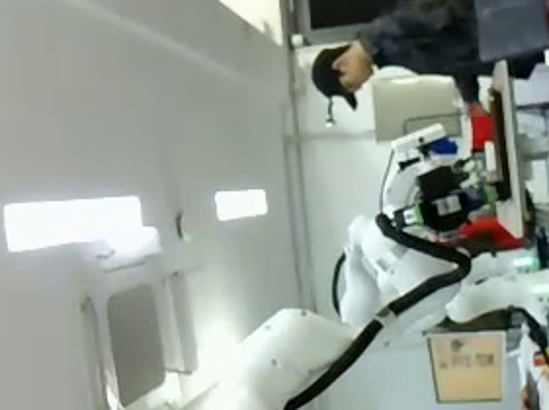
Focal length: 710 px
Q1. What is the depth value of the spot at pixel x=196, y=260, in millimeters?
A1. About 3979 millimeters from the camera.

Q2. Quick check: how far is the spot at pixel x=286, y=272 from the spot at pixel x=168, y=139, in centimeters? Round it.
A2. It comes to 195 centimeters.

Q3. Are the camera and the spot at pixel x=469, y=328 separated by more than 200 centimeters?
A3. Yes

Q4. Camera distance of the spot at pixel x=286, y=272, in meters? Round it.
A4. It's about 5.49 meters away.

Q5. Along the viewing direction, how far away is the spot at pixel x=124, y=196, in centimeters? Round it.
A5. 334 centimeters, roughly.

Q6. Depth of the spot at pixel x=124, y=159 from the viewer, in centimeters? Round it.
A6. I'd estimate 336 centimeters.

